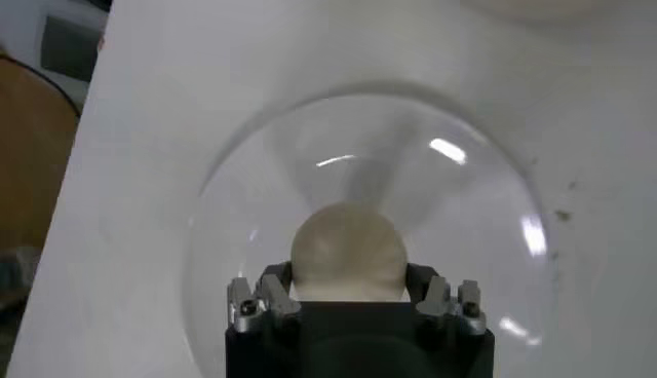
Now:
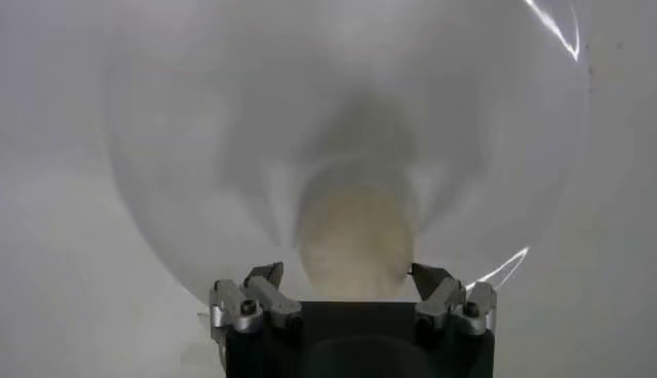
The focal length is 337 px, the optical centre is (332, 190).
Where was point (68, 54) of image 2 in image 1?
[169, 184]
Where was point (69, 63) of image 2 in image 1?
[167, 189]
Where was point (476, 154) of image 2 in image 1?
hidden
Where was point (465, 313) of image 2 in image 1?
on the gripper
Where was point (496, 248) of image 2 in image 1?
out of view
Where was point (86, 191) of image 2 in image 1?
[148, 277]
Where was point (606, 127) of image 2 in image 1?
[540, 325]
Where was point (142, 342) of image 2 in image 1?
out of view
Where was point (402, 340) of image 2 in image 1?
on the gripper
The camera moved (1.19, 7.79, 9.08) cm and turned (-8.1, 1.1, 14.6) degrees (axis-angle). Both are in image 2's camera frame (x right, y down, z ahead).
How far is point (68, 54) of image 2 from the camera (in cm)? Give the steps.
In image 1: (169, 184)
Lens distortion: small
Without the rotation = (169, 184) rotated by (8.1, -1.1, -14.6) degrees = (158, 179)
Disparity in y = 179 - 54 = 125 px
Pixels from centre = 179 - 190 = -11 px
Depth = (focal length · move down - pixels from centre · move ahead) / disparity = (337 · 7.79 - (-11) · 9.08) / 125 = (2625.23 - (-99.88)) / 125 = 2725.11 / 125 = 21.8 cm
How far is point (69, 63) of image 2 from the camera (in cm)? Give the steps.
In image 1: (167, 189)
Lens distortion: small
Without the rotation = (167, 189) rotated by (8.1, -1.1, -14.6) degrees = (158, 185)
Disparity in y = 185 - 63 = 122 px
Pixels from centre = 185 - 190 = -5 px
Depth = (focal length · move down - pixels from centre · move ahead) / disparity = (337 · 7.79 - (-5) · 9.08) / 122 = (2625.23 - (-45.4)) / 122 = 2670.63 / 122 = 21.9 cm
